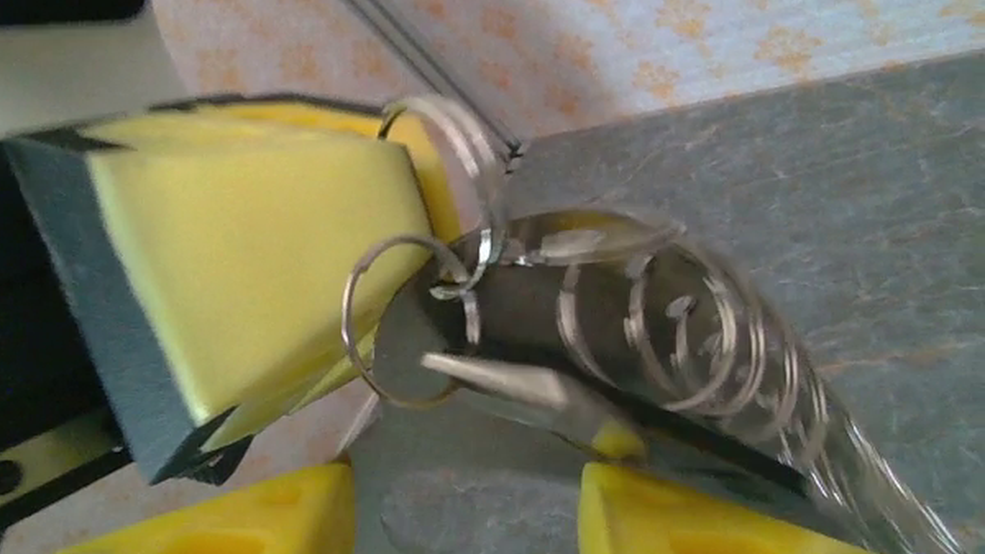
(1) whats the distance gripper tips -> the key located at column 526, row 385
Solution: roughly 32 mm
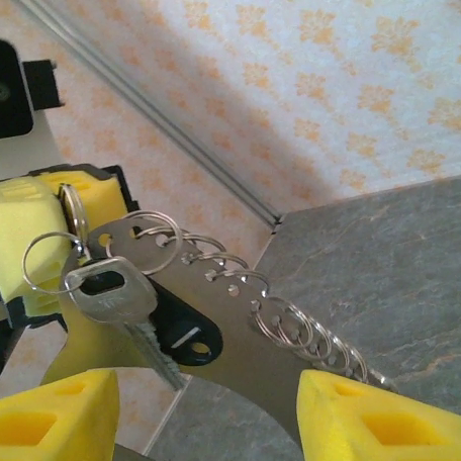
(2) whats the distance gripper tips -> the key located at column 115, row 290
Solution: roughly 40 mm
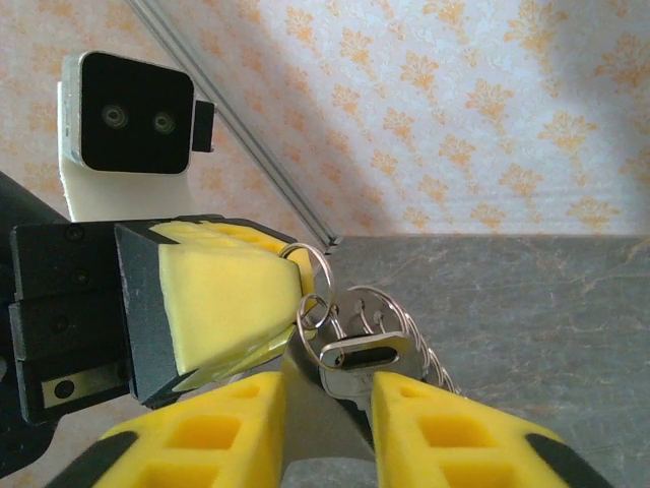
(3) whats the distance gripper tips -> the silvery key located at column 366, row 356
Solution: roughly 12 mm
